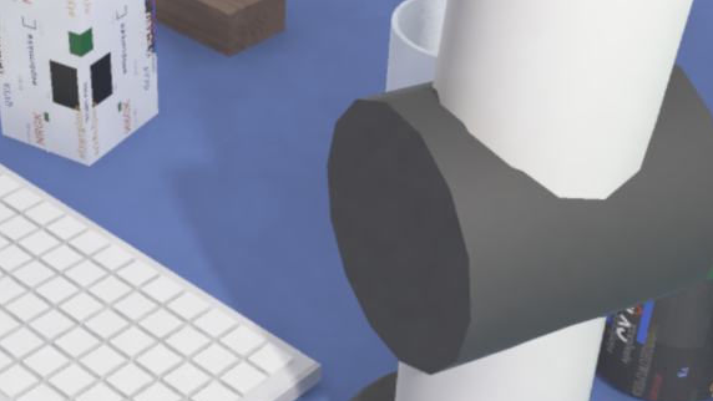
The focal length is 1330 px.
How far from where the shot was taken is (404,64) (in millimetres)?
735

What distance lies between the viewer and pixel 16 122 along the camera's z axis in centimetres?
80.8

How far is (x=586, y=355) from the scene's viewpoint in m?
0.505

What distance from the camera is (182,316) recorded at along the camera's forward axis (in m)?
0.662

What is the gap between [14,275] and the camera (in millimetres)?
680

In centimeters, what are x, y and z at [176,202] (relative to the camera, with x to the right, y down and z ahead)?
(-10.5, 0.1, 77.2)

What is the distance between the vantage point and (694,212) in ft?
1.541

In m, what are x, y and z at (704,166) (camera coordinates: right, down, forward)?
(0.121, -0.012, 0.469)

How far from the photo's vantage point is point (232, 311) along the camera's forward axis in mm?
671

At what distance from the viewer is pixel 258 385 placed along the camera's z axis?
62.6cm

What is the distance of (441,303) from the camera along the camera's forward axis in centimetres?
45.1

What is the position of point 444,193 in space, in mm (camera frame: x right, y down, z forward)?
(28, -2, 431)
